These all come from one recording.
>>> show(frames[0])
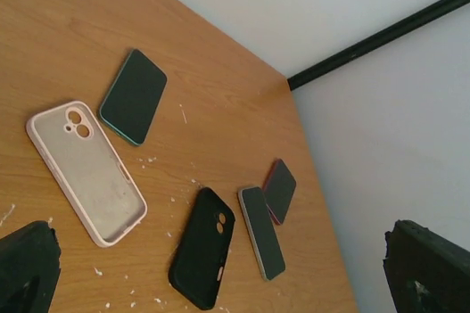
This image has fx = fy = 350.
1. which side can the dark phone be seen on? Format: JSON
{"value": "left"}
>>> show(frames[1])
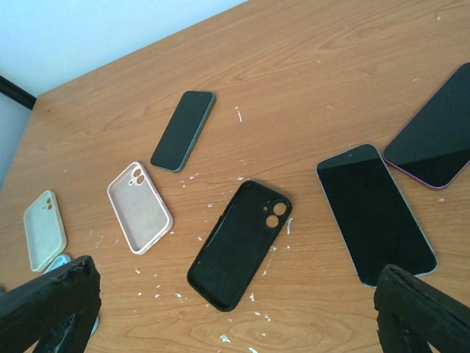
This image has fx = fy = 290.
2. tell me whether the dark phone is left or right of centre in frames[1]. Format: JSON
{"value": "right"}
